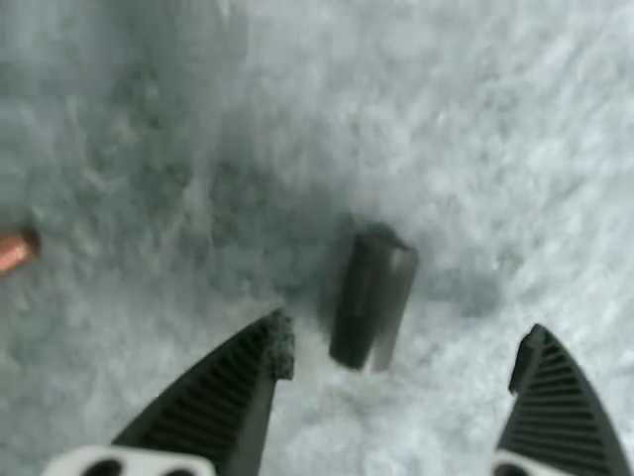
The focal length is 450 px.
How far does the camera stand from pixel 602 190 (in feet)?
0.407

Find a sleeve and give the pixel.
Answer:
(371, 298)

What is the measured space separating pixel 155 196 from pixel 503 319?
107mm

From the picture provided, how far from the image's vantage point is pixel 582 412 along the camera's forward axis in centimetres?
9.2

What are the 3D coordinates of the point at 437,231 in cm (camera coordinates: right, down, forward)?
(3.1, -0.2, 12.7)

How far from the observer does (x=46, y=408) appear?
0.459 feet

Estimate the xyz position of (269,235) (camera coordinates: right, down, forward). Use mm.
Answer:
(-17, -1, 129)

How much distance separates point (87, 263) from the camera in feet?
0.435

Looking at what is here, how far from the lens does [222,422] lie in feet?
0.268

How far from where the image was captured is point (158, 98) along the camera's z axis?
12.4 centimetres

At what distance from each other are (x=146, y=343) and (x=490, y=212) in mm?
108

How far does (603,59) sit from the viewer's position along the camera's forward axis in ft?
0.390

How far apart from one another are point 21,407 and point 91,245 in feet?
0.191

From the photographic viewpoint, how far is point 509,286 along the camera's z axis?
129mm

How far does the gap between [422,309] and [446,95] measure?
0.198 ft
